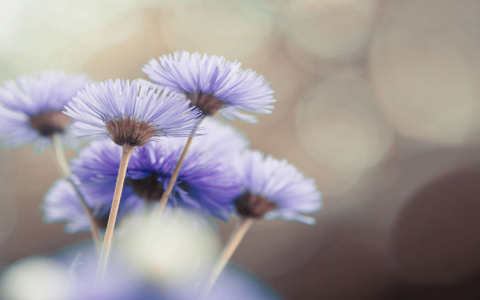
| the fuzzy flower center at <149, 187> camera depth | 117 millimetres |
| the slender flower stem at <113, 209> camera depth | 89 millimetres |
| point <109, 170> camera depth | 117 millimetres |
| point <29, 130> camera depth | 137 millimetres |
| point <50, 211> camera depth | 144 millimetres |
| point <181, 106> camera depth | 91 millimetres |
